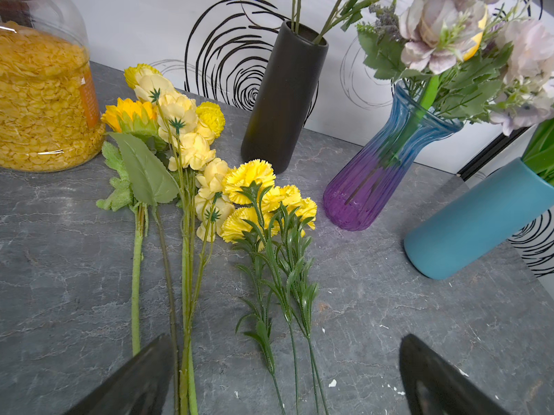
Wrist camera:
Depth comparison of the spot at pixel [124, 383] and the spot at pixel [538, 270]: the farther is the spot at pixel [538, 270].
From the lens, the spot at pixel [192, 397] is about 219mm away.
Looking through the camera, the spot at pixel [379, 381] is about 284mm away.
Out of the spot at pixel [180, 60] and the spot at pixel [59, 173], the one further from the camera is the spot at pixel [180, 60].
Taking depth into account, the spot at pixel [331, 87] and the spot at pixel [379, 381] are 573mm apart.
